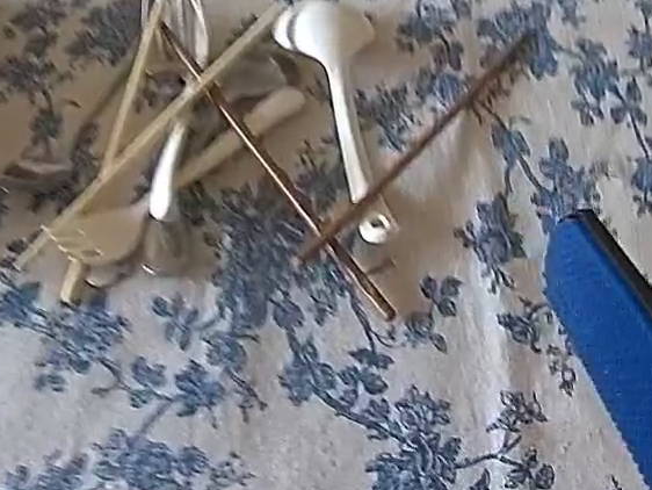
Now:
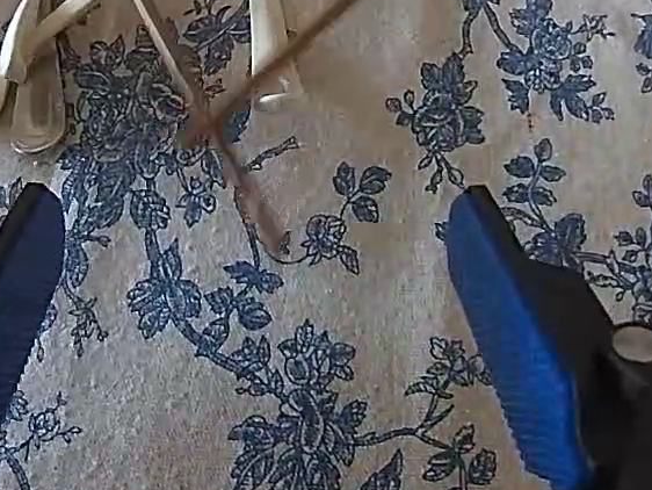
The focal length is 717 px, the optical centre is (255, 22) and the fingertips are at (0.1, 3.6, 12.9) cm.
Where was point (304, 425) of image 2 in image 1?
[419, 457]
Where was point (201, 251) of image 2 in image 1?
[331, 342]
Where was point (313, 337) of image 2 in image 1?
[419, 396]
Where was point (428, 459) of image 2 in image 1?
[507, 474]
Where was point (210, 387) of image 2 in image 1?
[348, 436]
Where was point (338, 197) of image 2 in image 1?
[426, 300]
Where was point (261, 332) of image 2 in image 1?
[381, 396]
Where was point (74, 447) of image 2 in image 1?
[248, 488]
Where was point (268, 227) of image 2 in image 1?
[380, 320]
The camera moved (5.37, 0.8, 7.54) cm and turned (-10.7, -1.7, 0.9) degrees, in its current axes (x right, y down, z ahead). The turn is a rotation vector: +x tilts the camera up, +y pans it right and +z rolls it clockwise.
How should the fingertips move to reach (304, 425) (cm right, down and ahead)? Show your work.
In image 1: (419, 457)
Lens distortion: too large to triangulate
Depth ~ 15.9 cm
Right of the camera ~ 1.2 cm
Down from the camera ~ 10.1 cm
From the fingertips = (right, down, depth) - fingertips = (1.2, 10.1, 15.9) - (0.1, 3.6, 12.9) = (1.1, 6.5, 3.0) cm
Between the fingers? no
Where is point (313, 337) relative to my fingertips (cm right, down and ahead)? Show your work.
In image 1: (419, 396)
Lens distortion: too large to triangulate
Depth ~ 17.5 cm
Right of the camera ~ 1.5 cm
Down from the camera ~ 8.3 cm
From the fingertips = (right, down, depth) - fingertips = (1.5, 8.3, 17.5) - (0.1, 3.6, 12.9) = (1.4, 4.7, 4.6) cm
Between the fingers? no
